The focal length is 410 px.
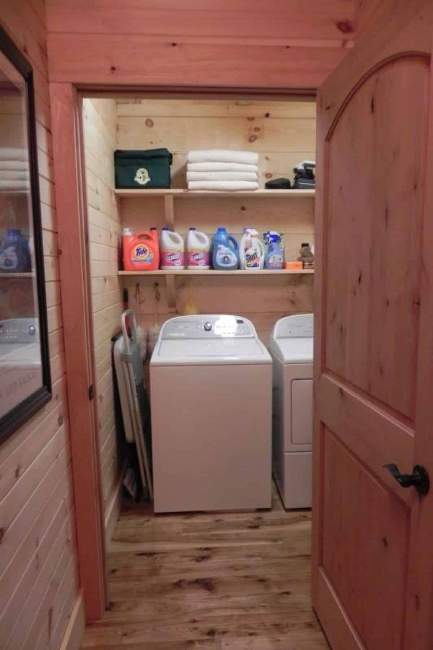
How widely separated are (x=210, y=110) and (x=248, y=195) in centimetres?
61

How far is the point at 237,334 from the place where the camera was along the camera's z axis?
8.59 feet

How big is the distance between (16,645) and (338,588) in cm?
97

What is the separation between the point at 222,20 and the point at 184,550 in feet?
7.27

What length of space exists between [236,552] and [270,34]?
217 cm

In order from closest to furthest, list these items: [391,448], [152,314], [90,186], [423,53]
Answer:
[423,53], [391,448], [90,186], [152,314]

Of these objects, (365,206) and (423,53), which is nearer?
(423,53)

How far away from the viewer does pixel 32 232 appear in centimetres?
115

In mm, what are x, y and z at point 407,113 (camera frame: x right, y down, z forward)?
(420, -465, 912)

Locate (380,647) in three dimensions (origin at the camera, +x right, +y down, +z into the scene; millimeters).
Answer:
(432, 848, 1090)

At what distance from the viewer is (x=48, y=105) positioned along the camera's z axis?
136 centimetres

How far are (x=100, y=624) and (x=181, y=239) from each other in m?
2.00

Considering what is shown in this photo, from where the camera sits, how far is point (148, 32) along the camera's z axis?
1.36 metres

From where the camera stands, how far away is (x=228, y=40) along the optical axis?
138 cm

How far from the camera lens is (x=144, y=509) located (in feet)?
7.82

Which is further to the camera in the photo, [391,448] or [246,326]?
[246,326]

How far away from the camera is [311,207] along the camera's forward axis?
9.18 feet

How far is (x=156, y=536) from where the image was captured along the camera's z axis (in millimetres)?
2133

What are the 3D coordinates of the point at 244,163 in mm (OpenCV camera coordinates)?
(166, -959, 2461)

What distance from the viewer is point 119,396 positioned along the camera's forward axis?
2410mm

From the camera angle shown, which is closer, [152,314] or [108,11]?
[108,11]

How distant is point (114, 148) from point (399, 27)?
1.99m

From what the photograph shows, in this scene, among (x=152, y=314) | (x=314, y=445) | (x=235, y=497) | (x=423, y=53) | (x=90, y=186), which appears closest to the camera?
(x=423, y=53)
